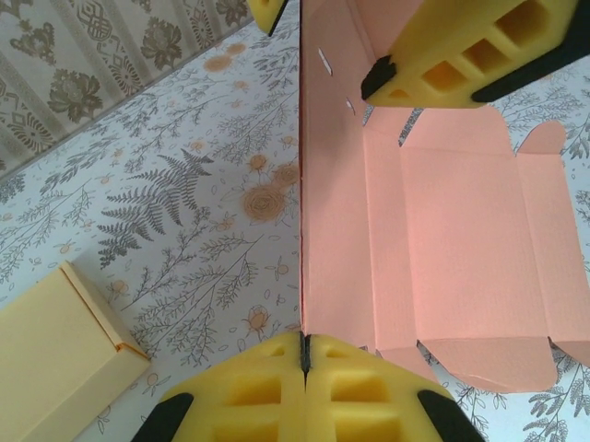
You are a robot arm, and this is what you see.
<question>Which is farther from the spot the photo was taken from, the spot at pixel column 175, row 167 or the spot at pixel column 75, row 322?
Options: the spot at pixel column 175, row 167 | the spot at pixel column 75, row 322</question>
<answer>the spot at pixel column 175, row 167</answer>
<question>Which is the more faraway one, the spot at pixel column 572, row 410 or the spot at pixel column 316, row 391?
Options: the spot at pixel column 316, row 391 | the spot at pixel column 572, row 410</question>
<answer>the spot at pixel column 572, row 410</answer>
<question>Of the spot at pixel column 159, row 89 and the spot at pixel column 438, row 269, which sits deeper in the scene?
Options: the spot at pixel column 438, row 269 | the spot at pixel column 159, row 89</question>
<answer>the spot at pixel column 159, row 89</answer>
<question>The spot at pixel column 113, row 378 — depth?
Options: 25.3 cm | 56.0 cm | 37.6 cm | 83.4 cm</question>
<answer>25.3 cm</answer>
